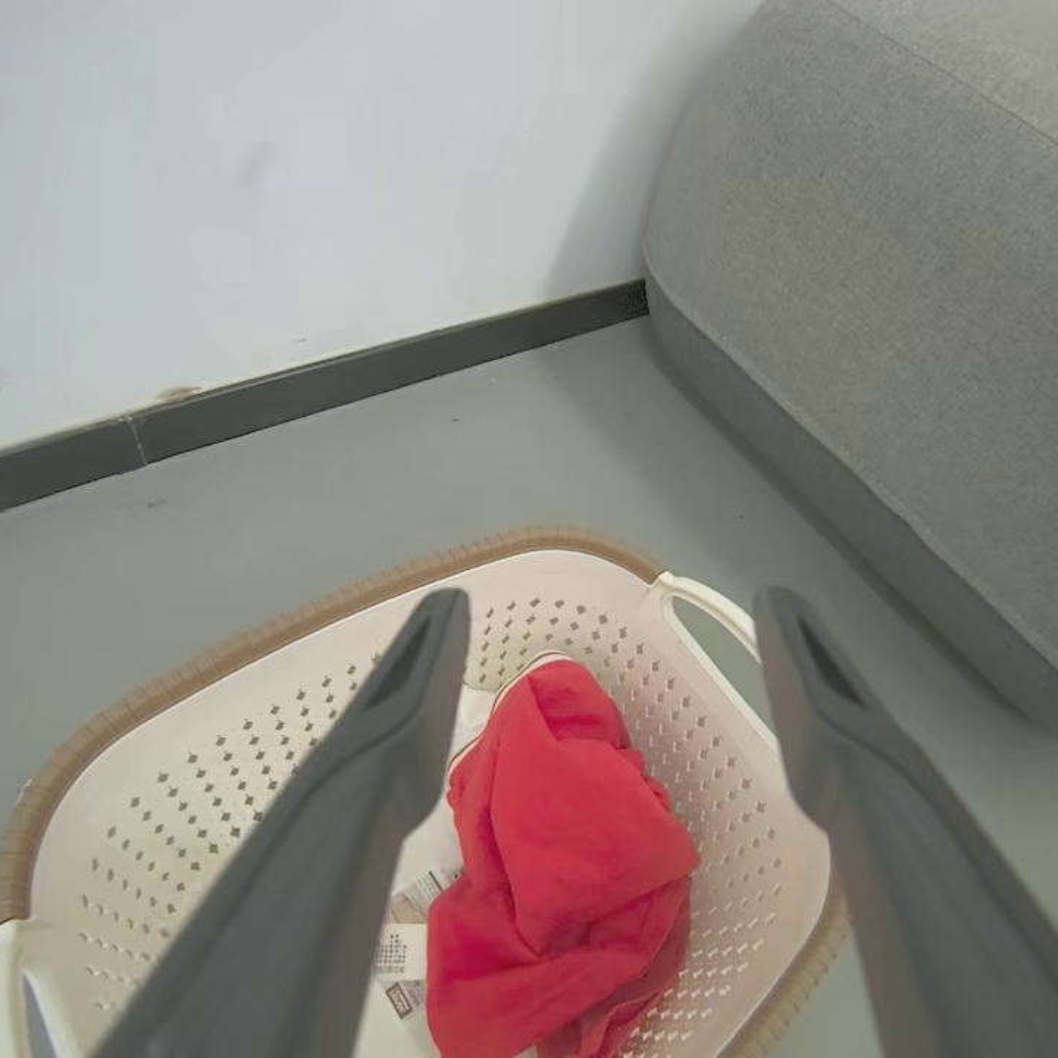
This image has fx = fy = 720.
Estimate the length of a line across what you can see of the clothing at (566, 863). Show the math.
Actual size: about 11.0 cm
Edge pixels: (462, 851), (691, 879)
Size in the image = sqrt((691 - 462)^2 + (879 - 851)^2) = 231 px
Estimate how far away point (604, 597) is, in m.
0.368
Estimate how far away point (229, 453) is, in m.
0.494
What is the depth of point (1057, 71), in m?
0.381
